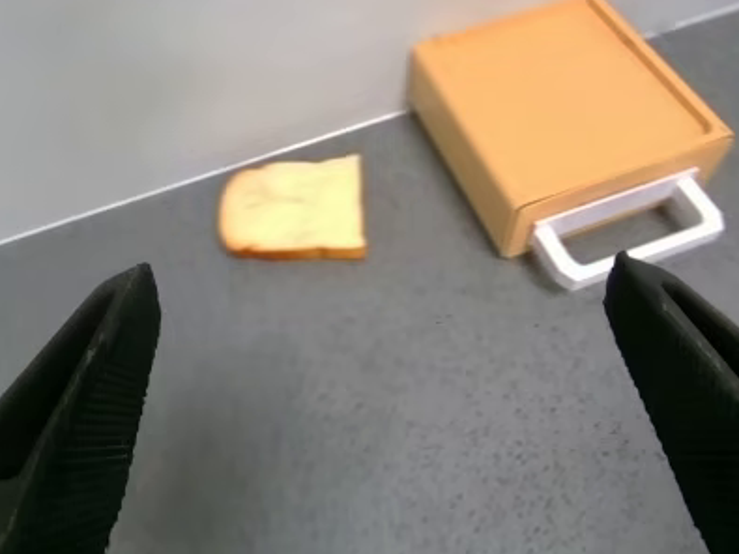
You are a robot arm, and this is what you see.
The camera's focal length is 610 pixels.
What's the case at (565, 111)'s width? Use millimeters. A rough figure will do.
approx. 209 mm
